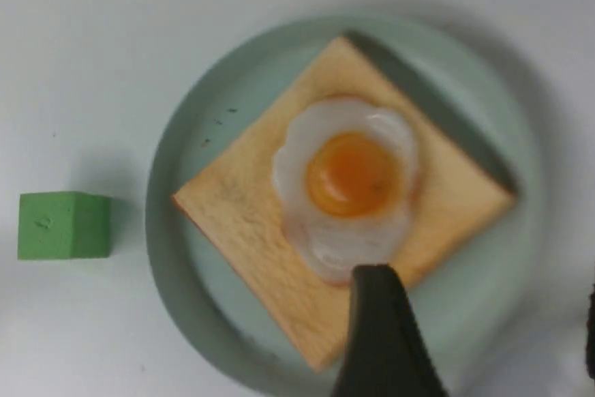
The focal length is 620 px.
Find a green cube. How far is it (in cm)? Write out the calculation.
Position in the image: (63, 217)
Edges: (18, 225), (110, 225)
Span in pixels = 110 - 18 = 92 px
Real span: about 4.8 cm
Depth = focal length * real span / span in pixels = 620 * 4.8 / 92 = 32.3 cm
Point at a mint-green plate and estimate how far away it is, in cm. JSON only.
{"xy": [466, 299], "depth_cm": 27.9}
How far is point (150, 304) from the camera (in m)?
0.335
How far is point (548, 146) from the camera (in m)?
0.276
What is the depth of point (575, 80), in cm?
27.3
